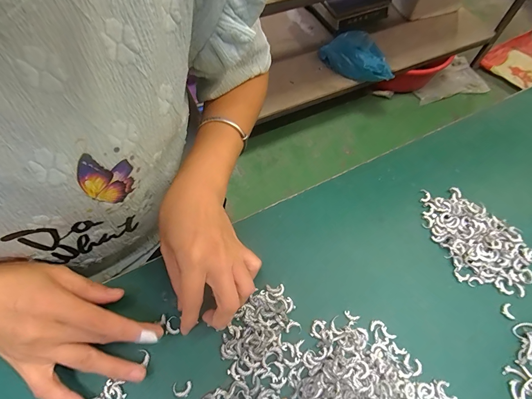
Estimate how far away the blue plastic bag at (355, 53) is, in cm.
113.7
